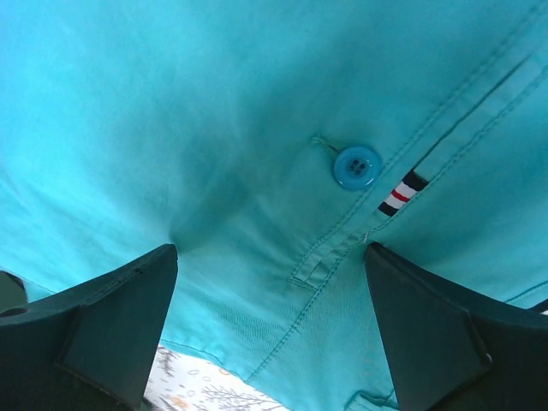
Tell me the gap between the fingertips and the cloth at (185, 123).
It measures 6.5 centimetres.
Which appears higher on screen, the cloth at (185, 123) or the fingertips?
The cloth at (185, 123) is higher in the camera image.
